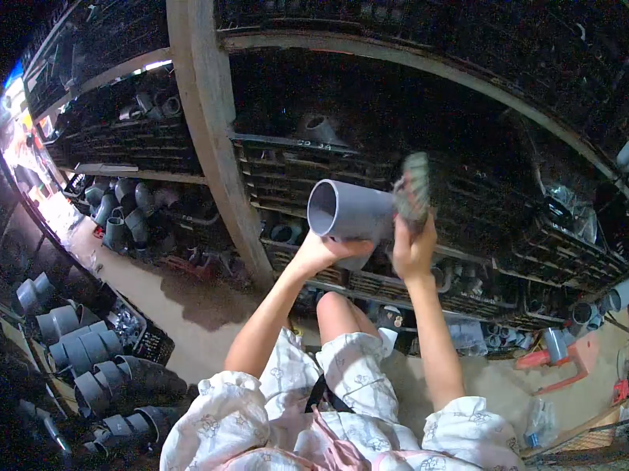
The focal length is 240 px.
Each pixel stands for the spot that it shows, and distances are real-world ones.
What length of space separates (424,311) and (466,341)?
0.714 metres

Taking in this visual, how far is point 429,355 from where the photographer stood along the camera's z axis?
11.83 inches

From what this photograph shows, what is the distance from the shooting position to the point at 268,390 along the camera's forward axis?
42.4cm

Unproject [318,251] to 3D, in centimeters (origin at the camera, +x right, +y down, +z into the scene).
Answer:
(0.5, 2.1, 30.9)

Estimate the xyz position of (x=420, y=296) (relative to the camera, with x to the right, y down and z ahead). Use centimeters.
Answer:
(14.7, 8.7, 31.1)

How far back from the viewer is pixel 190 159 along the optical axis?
1.728 ft

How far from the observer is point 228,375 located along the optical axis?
26.5cm

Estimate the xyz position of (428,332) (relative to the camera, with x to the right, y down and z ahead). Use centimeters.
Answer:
(16.4, 14.4, 30.5)

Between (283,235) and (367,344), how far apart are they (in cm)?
39.3

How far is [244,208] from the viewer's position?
1.935ft

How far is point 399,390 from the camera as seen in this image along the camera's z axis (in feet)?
3.166

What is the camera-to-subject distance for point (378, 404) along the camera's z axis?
383mm

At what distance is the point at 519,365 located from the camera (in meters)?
0.800

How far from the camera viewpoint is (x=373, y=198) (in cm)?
28.9

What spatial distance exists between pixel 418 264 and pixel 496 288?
0.657 meters
